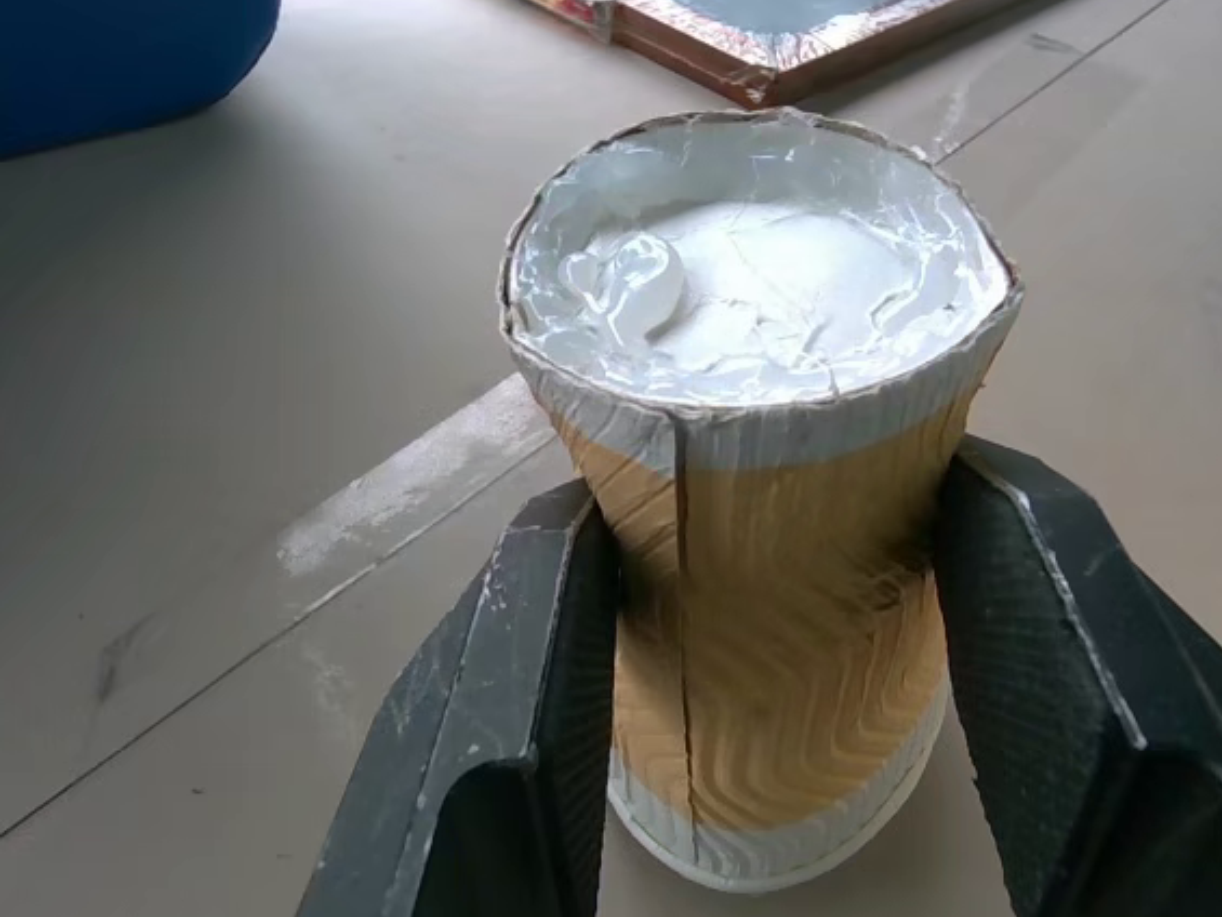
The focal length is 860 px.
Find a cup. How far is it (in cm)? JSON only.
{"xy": [758, 507], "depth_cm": 8.1}
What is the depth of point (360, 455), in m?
0.18
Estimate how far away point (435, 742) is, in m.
0.06
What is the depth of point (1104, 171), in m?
0.32
